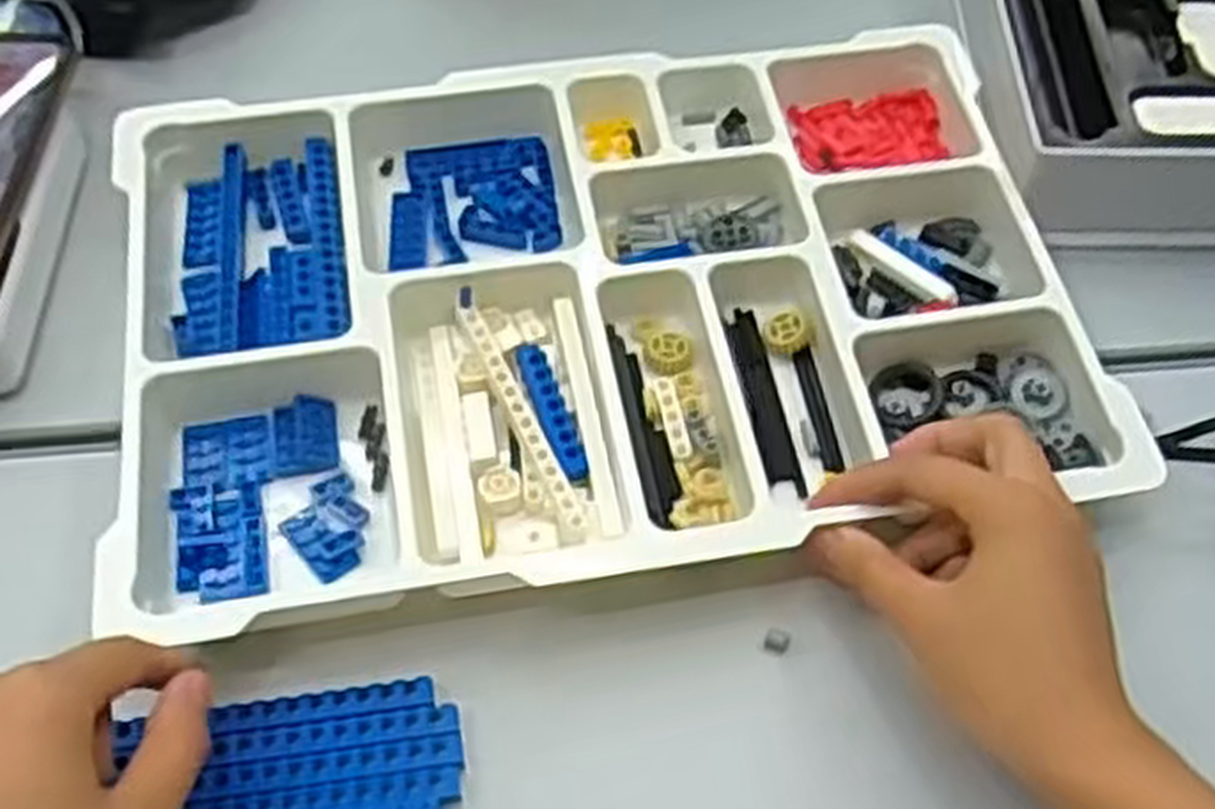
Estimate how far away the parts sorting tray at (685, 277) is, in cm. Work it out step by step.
Endpoints: (95, 550), (1153, 433)
True size ≈ 43.4 cm
Size in pixels = √((1153 − 95)² + (550 − 433)²) = 1064 px
Focal length ≈ 1280 px
Distance from the camera = focal length × true size / size in pixels = 1280 × 43.4 / 1064 = 52.2 cm
